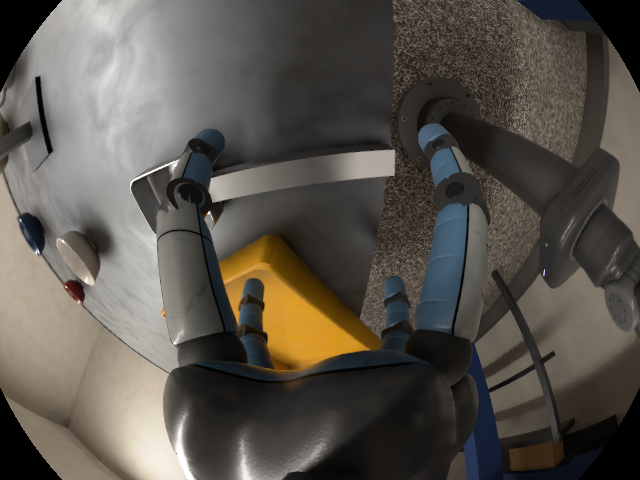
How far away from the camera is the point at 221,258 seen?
0.670ft

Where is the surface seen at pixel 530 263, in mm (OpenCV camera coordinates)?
(2095, 234, 1361)

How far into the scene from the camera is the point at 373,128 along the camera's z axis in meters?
0.126

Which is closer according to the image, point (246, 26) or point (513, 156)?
point (246, 26)

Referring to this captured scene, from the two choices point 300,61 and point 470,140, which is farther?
point 470,140

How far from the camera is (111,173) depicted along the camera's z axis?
0.439 feet

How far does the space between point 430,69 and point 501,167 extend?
2.029ft

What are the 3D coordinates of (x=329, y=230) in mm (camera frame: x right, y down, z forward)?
(8, -8, 181)

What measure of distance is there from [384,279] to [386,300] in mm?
1458

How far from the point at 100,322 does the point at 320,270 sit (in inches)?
36.54

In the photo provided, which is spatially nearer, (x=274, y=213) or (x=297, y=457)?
(x=297, y=457)

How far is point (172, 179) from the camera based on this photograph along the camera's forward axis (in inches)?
2.41

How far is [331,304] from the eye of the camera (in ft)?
0.700

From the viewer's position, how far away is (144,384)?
241.2cm

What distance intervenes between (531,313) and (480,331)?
78.7 cm

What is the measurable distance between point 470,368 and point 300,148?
80.38 inches

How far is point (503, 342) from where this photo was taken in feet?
5.907

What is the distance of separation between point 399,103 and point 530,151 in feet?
2.070

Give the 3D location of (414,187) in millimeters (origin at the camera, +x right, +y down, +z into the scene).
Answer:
(512, -284, 1049)

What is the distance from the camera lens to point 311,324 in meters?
0.275

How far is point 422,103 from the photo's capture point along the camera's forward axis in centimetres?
72.7

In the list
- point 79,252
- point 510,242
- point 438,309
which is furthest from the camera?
point 510,242

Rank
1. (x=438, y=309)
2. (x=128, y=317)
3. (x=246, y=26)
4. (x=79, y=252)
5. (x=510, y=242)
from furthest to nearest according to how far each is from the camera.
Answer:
(x=510, y=242) → (x=128, y=317) → (x=79, y=252) → (x=246, y=26) → (x=438, y=309)
